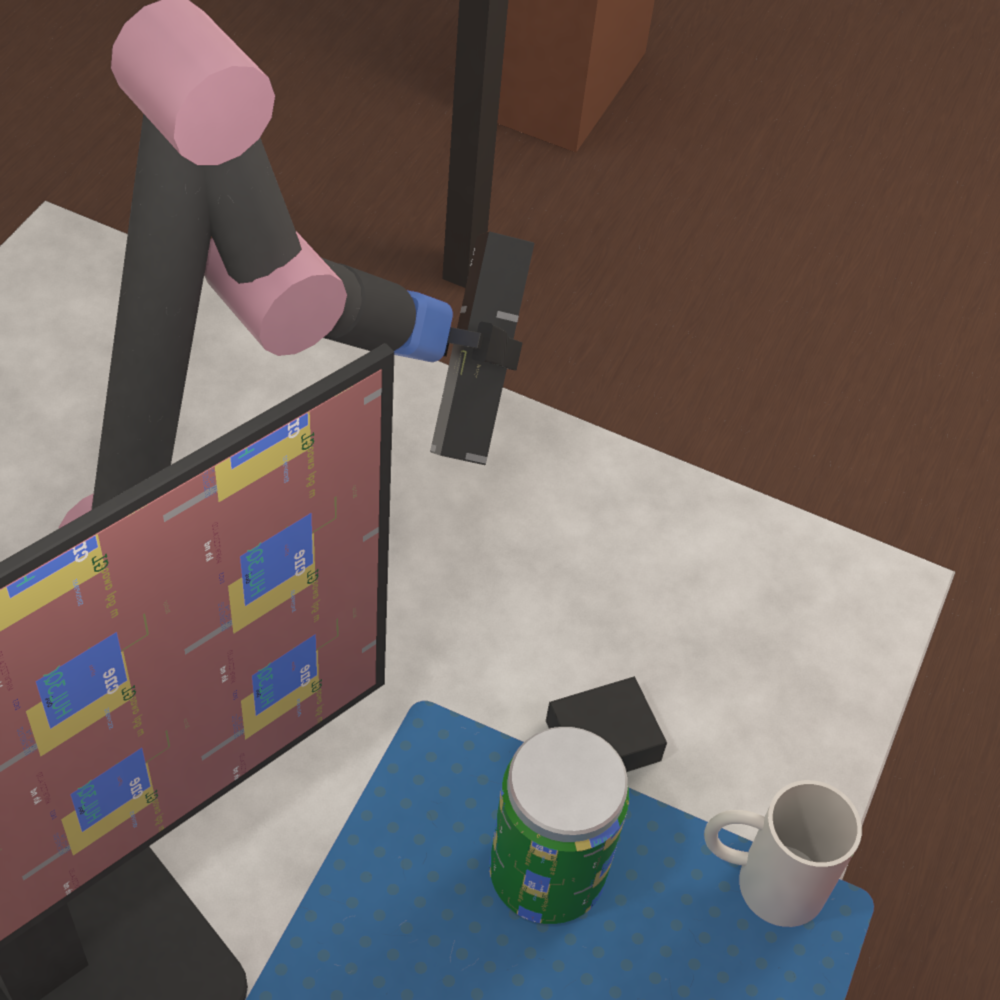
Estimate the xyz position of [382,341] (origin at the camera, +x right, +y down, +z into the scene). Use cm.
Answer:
(-8.4, -11.4, 115.7)

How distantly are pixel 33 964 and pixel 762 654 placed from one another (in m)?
0.617

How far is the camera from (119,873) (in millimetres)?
1167

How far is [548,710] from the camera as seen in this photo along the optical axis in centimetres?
126.2

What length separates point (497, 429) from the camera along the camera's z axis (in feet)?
4.783

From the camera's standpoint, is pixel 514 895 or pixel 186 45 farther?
pixel 514 895

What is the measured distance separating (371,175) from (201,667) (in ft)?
6.824

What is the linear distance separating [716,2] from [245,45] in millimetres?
961

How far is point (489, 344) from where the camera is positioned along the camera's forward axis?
3.993ft

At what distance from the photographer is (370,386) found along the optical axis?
0.859 meters

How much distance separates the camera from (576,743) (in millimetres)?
1100

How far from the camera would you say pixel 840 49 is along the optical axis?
126.81 inches

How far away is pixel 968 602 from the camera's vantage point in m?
2.426

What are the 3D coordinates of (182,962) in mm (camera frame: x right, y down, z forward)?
(-223, 325, 1131)

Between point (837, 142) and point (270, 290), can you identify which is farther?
point (837, 142)

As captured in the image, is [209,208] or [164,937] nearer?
[209,208]

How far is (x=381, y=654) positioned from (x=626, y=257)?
1.831 m
